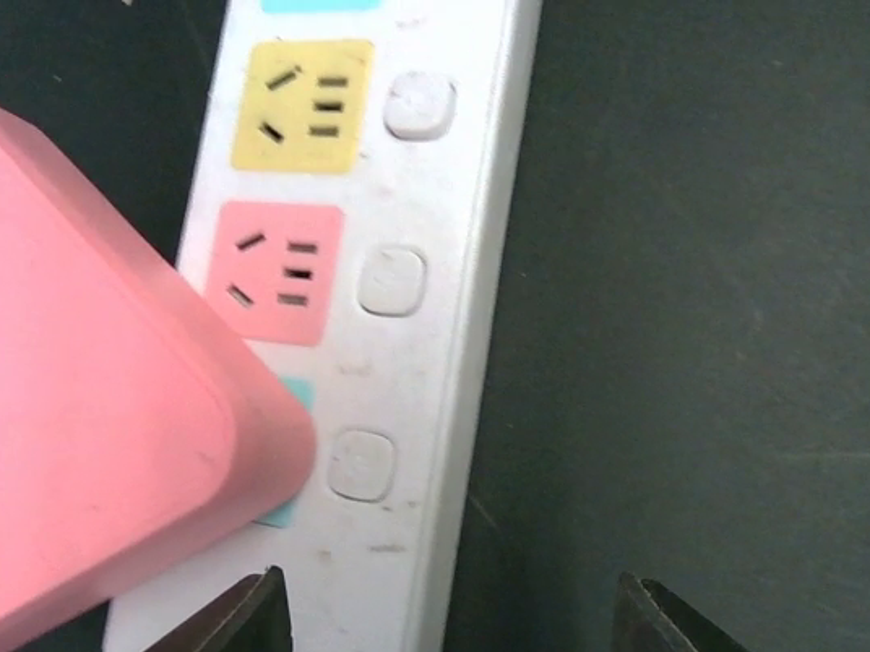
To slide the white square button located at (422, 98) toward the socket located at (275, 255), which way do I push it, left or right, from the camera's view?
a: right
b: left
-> b
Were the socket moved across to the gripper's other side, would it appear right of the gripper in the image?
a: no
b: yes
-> b
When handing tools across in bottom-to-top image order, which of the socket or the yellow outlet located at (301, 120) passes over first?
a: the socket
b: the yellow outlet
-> a
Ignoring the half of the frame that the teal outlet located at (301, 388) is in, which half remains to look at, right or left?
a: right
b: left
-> a
